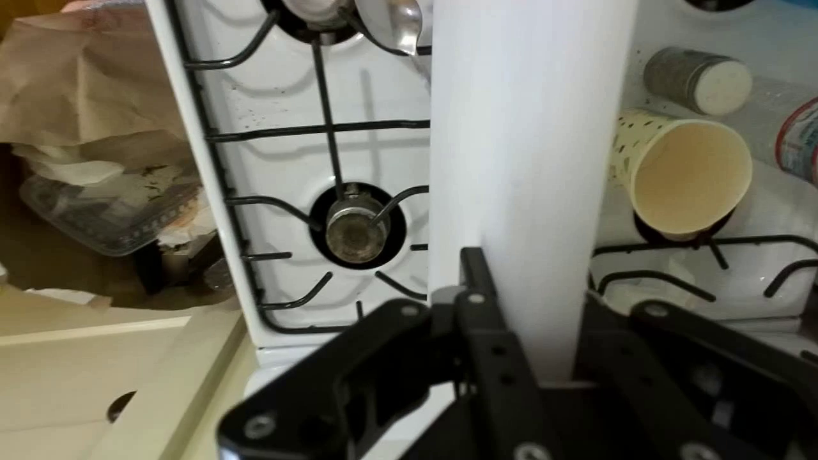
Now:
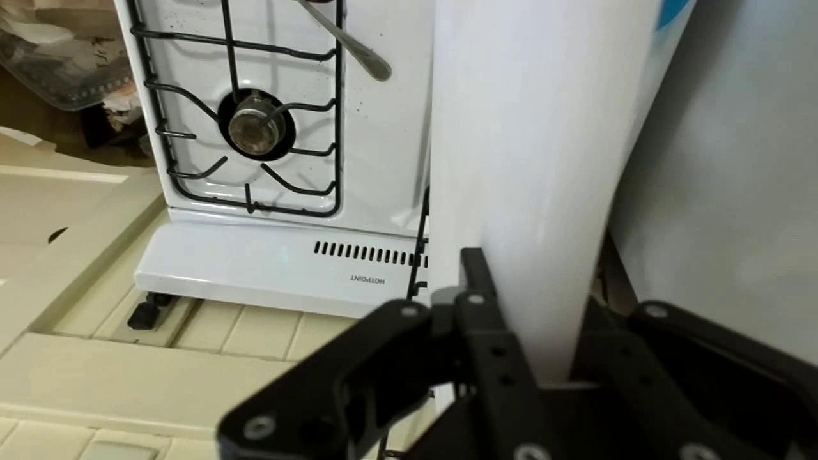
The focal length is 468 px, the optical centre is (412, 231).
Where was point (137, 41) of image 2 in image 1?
[210, 152]
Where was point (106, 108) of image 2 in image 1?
[162, 245]
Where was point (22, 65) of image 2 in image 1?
[65, 215]
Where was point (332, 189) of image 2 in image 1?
hidden
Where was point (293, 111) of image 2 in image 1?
[401, 199]
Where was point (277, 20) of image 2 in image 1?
[376, 96]
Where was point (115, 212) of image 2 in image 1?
[184, 365]
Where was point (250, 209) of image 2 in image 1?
hidden
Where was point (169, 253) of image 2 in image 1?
hidden
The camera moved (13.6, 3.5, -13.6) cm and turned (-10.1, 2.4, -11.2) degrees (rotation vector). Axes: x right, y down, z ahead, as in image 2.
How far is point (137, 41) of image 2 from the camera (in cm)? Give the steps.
Same point in image 1: (210, 152)
Lens distortion: small
Without the rotation = (210, 152) rotated by (10.1, -2.4, 11.2) degrees = (204, 18)
Disparity in x = 204 - 137 = 67 px
Pixels from centre = 204 - 412 = -208 px
Depth = (focal length × move right - pixels from centre × move ahead) / disparity = (468 × 13.6 - (-208) × (-13.6)) / 67 = (6364.8 - 2828.8) / 67 = 3536 / 67 = 52.8 cm
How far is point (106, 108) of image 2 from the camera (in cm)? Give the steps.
Same point in image 1: (162, 245)
Lens distortion: small
Without the rotation = (162, 245) rotated by (10.1, -2.4, 11.2) degrees = (141, 109)
Disparity in x = 141 - 106 = 35 px
Pixels from centre = 141 - 412 = -271 px
Depth = (focal length × move right - pixels from centre × move ahead) / disparity = (468 × 13.6 - (-271) × (-13.6)) / 35 = (6364.8 - 3685.6) / 35 = 2679.2 / 35 = 76.5 cm
